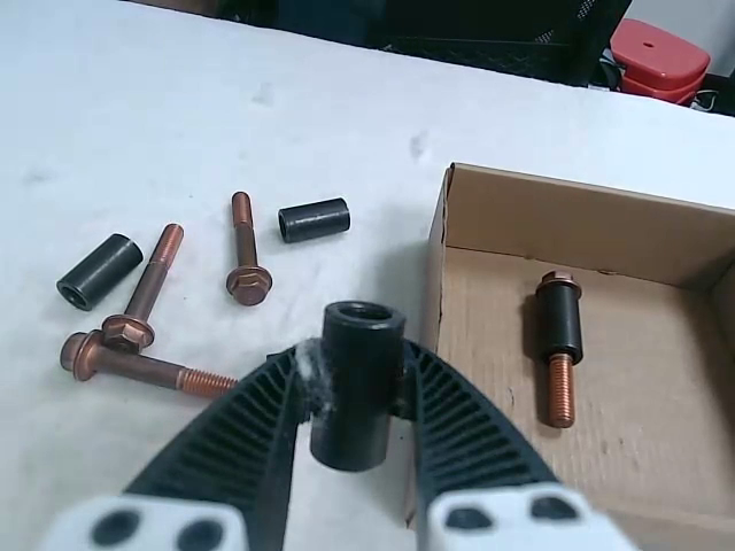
Measured from the camera, the black sleeve at (358,372) is 11.9 centimetres away.
Along the camera's viewing axis, the box at (517,219) is 26.1 centimetres out.
The surface at (533,302) has a depth from the camera of 26.4 centimetres.
Of the surface at (140,497) and the surface at (364,486), the more distant from the viewpoint is the surface at (364,486).
In this image, the depth of the surface at (190,466) is roughly 8.8 centimetres.
Relative to the camera, the surface at (195,75) sits at a depth of 38.6 centimetres.
